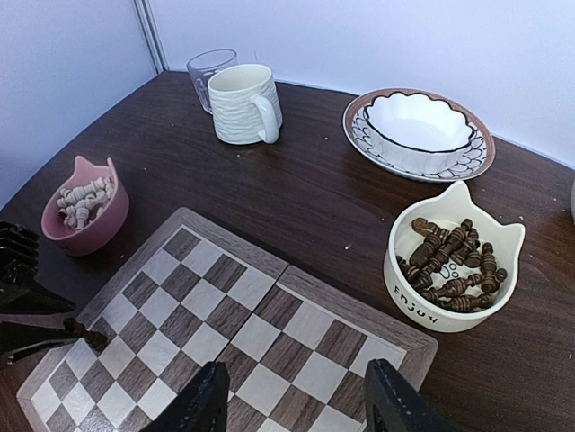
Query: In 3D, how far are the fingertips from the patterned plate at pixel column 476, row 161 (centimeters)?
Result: 35.5 cm
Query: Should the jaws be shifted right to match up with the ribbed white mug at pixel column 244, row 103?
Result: no
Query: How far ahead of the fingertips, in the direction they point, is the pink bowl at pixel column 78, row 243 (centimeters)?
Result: 19.4 cm
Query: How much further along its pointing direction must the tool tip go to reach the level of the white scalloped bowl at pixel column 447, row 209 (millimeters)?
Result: 196 mm
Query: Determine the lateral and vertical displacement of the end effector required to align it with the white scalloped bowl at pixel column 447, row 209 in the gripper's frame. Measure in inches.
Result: 6.1 in right; 0.8 in down
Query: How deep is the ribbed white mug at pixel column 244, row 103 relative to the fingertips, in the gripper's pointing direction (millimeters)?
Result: 331 mm
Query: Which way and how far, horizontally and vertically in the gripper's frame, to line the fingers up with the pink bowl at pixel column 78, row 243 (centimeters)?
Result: 25.2 cm left; 6.4 cm down
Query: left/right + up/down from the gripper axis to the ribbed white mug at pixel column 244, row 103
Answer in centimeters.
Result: 6.3 cm left; 6.8 cm up
